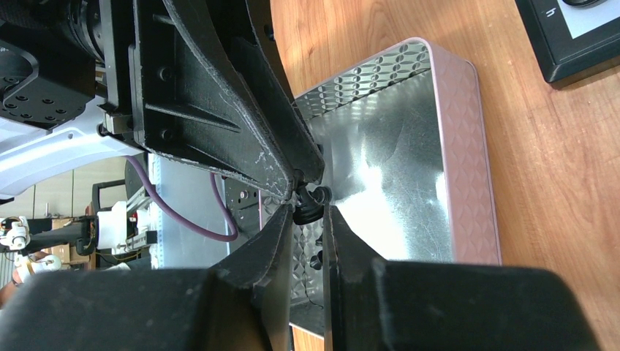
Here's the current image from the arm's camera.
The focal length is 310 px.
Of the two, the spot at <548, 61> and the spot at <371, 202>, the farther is the spot at <371, 202>.
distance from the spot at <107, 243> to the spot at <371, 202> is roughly 92.8 cm
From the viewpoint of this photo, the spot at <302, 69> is 31.7 cm away.
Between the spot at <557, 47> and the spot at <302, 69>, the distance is 21.8 cm.
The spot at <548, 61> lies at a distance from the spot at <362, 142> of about 12.7 cm.
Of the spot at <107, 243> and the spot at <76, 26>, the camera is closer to the spot at <76, 26>.
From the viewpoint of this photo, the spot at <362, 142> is 24.6 cm away.
